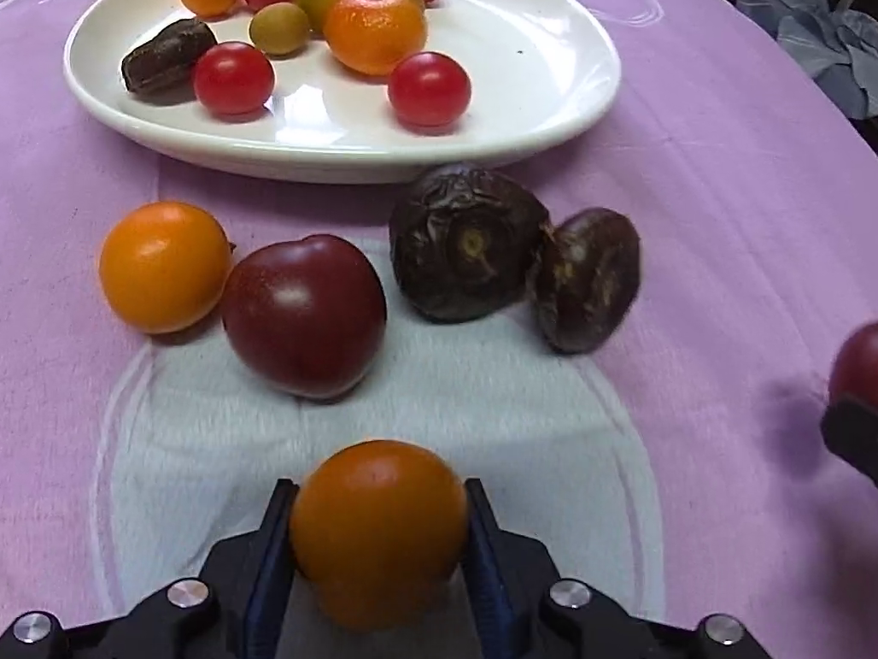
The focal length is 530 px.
the dark red plum - width = 39 mm
the orange tomato vs the dark red plum closest = The orange tomato
the orange tomato width = 36 mm
the orange fruit camera range = 125 mm
the white plate camera range = 222 mm
